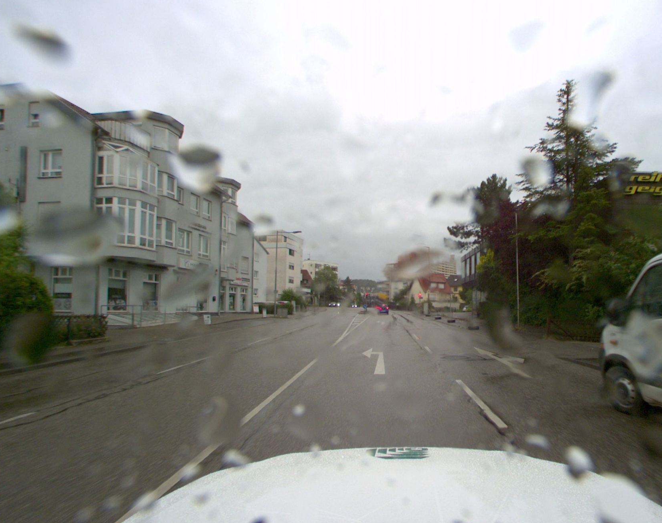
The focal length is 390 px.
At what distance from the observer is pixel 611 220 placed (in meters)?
17.4

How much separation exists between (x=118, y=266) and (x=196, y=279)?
261 inches

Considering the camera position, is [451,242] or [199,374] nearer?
[199,374]

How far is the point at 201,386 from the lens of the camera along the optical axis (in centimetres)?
752

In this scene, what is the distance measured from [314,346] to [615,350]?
10154mm

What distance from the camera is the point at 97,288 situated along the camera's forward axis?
74.3ft

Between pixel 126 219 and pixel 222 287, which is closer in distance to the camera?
pixel 126 219

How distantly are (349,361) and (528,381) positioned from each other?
181 inches

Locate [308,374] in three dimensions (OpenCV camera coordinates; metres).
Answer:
(-0.44, 2.39, 8.27)

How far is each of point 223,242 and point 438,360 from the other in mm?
28785

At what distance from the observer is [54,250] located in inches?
896

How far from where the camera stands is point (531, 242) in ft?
67.5

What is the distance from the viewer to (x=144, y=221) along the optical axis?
2325cm

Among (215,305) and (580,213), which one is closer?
(580,213)

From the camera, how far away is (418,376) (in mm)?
7497

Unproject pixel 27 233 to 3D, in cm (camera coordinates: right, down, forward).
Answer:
(-1213, -100, 1818)

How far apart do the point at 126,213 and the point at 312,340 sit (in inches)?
519

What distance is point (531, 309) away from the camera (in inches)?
858

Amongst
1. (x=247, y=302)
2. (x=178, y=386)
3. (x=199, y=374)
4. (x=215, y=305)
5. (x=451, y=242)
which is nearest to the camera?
(x=178, y=386)

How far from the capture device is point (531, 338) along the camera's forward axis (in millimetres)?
14284

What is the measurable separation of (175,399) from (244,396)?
3.39 feet

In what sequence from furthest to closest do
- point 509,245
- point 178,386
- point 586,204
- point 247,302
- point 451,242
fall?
point 247,302, point 451,242, point 509,245, point 586,204, point 178,386

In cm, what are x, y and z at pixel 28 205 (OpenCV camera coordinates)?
(-1564, -275, 2362)
